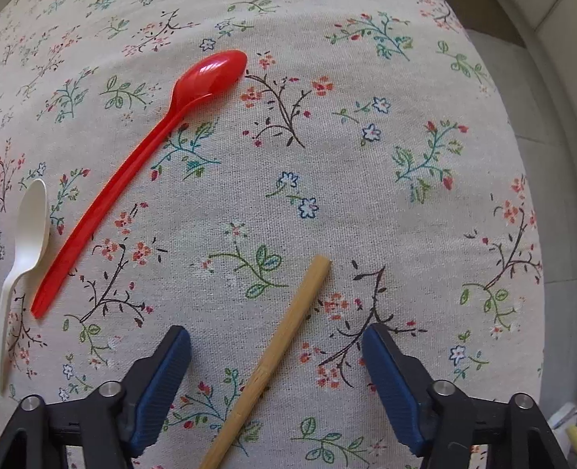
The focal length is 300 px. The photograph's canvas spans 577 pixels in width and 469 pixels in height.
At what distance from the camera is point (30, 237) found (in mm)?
120

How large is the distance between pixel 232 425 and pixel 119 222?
0.109 metres

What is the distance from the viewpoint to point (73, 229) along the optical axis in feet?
0.426

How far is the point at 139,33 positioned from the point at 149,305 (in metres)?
0.179

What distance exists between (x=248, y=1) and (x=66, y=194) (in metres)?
0.165

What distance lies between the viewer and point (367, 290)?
12.0cm

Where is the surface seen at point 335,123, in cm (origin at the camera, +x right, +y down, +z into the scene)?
(2.2, -5.1, 13.1)

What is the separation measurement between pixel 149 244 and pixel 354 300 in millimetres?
94

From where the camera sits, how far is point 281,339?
0.115 meters

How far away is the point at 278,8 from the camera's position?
14.7cm

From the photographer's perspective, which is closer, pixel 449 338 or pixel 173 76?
pixel 449 338

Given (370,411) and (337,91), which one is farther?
(337,91)

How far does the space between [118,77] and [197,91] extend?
6.7 centimetres

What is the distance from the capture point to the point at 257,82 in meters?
0.136

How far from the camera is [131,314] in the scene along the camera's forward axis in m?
0.122

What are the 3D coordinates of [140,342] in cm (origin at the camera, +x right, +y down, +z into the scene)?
(-6.8, 5.0, 12.0)

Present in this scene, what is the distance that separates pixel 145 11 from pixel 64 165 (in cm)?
13.2

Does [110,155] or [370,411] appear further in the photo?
[110,155]

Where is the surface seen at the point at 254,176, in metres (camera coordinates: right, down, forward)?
(-0.015, -0.026, 0.129)

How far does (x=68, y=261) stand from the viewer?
127 mm

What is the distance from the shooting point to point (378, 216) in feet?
0.406
